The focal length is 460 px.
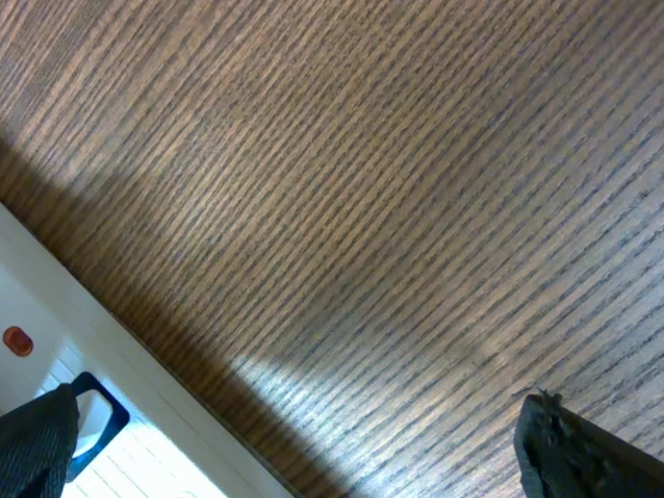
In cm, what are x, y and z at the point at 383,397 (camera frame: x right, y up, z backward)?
(1.2, -3.5, -10.8)

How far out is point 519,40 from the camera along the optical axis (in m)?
0.09

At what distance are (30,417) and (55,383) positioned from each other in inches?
0.89

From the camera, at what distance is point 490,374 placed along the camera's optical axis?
104mm

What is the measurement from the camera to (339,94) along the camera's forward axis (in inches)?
3.92

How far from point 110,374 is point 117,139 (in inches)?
2.21

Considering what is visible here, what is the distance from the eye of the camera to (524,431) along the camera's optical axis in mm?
96

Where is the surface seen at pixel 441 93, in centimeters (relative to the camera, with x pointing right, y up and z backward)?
(2.3, 3.3, -9.7)

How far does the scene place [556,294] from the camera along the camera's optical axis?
99 millimetres

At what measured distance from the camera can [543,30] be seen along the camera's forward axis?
93mm

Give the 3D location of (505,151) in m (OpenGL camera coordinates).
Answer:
(0.036, 0.020, -0.097)

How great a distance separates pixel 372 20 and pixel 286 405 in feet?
0.30

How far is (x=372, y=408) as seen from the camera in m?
0.11

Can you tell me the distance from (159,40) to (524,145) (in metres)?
0.08

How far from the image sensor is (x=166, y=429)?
0.10 metres

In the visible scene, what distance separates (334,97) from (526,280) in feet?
0.19

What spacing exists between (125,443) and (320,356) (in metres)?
0.05

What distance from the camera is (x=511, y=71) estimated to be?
9.4cm
